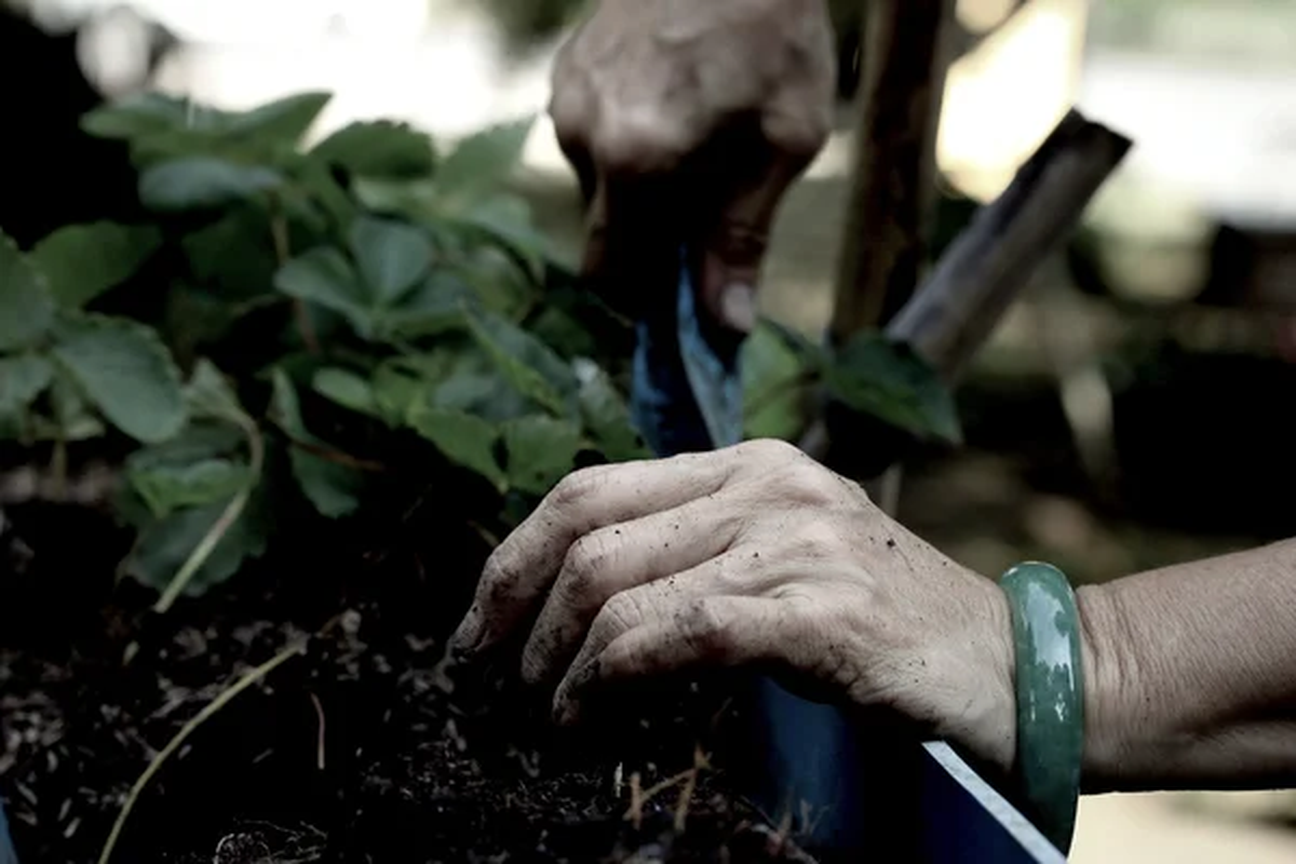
Give me the longest visible dimension of the green jade bangle.
(A) 7.0 cm
(B) 10.9 cm
A

Nearer to camera: the green jade bangle, or the wooden stake seen at x=1007, y=245?
(A) the wooden stake
(B) the green jade bangle
B

How wide is the wooden stake seen at x=1007, y=245 where the fingers would close on it?
(A) 1.6 cm
(B) 2.7 cm
B

